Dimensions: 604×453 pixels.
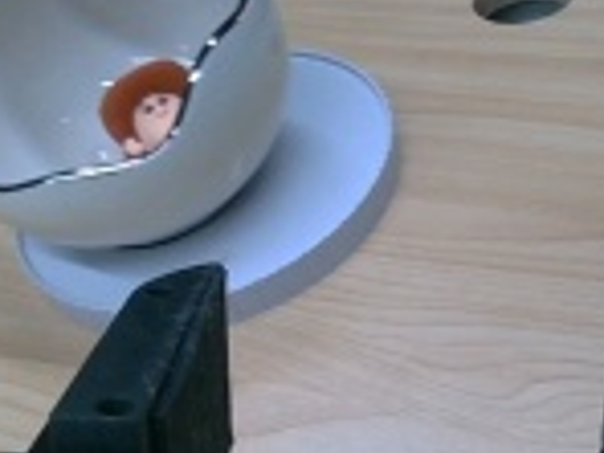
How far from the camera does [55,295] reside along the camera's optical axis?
35.0cm

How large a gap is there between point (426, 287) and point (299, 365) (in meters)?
0.054

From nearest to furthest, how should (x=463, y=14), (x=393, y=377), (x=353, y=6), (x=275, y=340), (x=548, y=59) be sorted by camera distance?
(x=393, y=377) → (x=275, y=340) → (x=548, y=59) → (x=463, y=14) → (x=353, y=6)

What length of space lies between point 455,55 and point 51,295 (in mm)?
212

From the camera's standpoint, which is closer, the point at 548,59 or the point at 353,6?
the point at 548,59

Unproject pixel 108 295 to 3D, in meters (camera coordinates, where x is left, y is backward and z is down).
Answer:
(0.073, -0.341, 0.027)

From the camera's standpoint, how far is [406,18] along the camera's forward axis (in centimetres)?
45.4

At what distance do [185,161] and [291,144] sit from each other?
0.082 metres

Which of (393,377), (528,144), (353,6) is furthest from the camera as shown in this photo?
(353,6)

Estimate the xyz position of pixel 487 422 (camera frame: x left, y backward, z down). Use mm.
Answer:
(-58, -270, 61)

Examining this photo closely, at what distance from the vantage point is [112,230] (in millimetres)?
320

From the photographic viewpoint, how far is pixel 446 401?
279 millimetres

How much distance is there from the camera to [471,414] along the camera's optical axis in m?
0.273

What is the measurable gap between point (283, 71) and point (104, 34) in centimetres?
10.5

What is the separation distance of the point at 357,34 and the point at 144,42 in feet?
0.378

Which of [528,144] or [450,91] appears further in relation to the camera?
[450,91]

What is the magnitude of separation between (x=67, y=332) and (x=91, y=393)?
0.286 m

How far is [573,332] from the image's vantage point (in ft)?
0.937

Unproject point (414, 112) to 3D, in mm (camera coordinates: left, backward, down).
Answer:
(-50, -396, -50)

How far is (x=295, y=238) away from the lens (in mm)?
335

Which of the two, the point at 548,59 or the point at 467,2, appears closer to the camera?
the point at 548,59

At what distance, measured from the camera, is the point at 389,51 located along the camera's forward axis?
436 mm

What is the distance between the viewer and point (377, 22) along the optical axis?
0.459 meters
